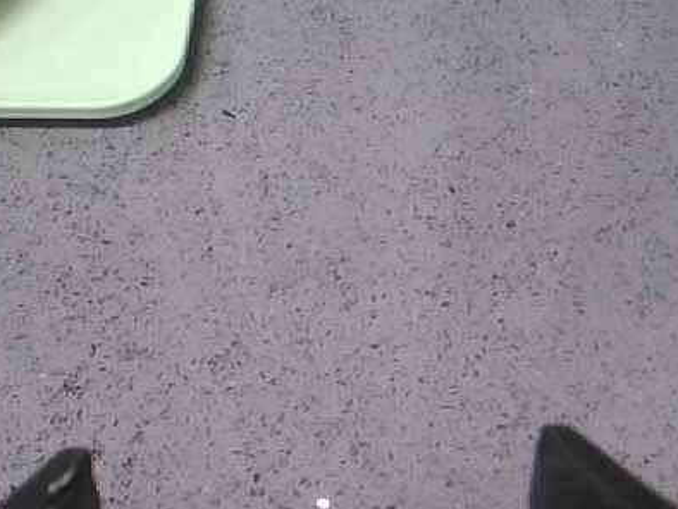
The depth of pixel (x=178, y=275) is 12.1 inches.
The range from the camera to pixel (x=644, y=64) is 14.4 inches.
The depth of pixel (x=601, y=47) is 14.7 inches.
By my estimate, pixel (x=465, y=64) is 14.5 inches from the camera.
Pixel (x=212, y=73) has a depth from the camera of 14.5 inches.
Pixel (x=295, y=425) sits 10.8 inches from the camera.
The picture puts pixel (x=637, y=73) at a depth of 14.3 inches.
